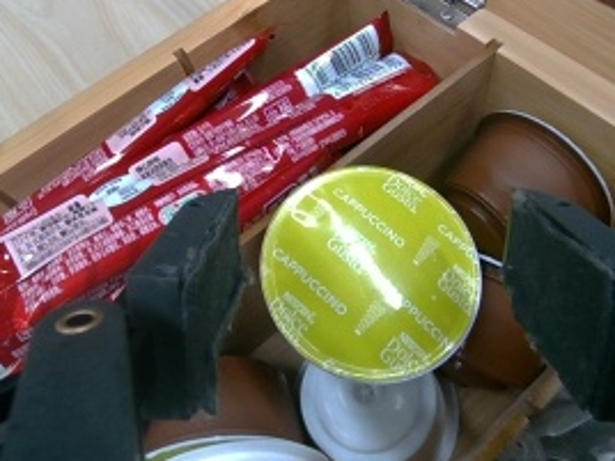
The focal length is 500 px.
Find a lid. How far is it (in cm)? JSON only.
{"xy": [368, 262], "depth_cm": 11.7}
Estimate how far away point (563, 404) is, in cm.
10.1
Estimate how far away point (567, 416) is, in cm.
9.9
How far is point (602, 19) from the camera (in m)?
0.13
